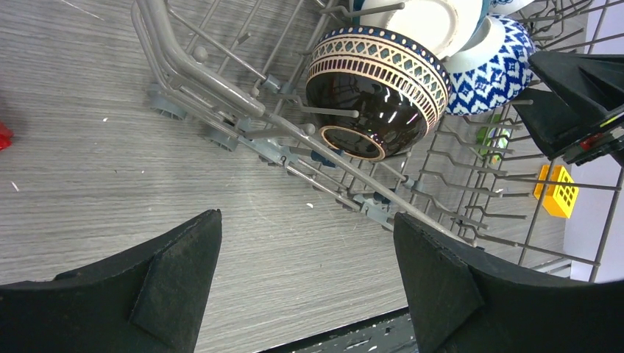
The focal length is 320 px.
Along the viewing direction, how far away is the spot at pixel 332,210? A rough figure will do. 14 inches from the camera.
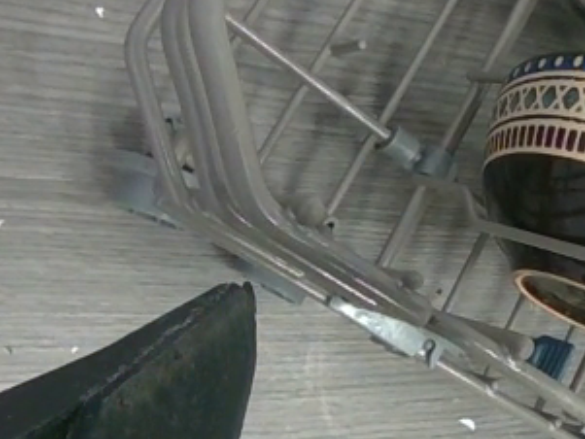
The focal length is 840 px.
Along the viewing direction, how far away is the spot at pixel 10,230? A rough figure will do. 11 inches from the camera.
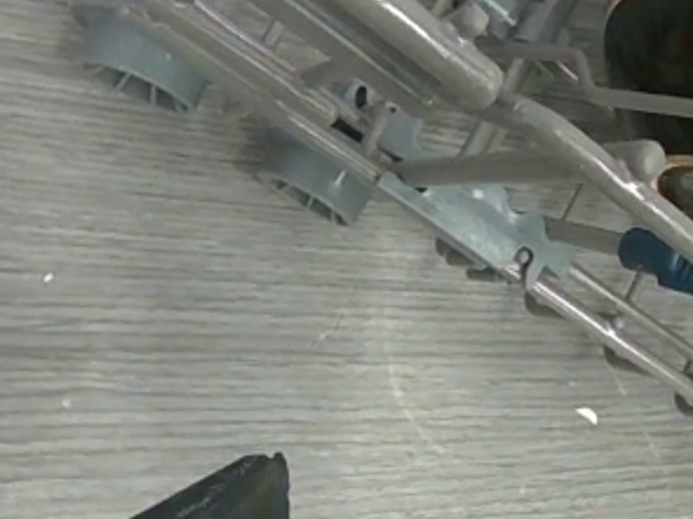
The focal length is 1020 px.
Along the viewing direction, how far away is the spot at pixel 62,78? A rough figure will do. 10 inches from the camera.
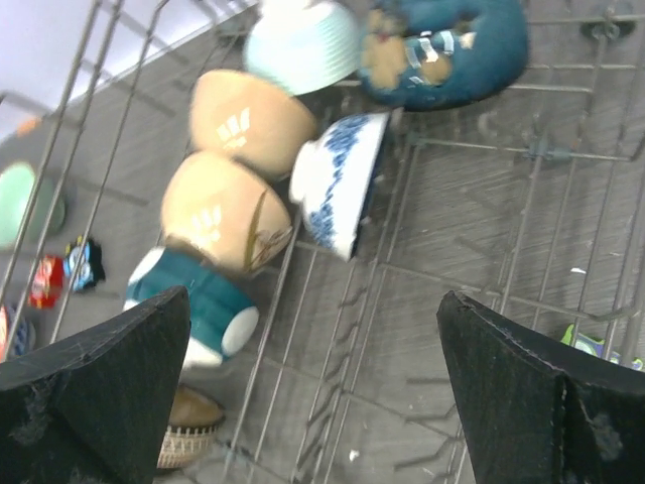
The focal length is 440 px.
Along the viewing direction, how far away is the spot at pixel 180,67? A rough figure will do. 23 inches from the camera.
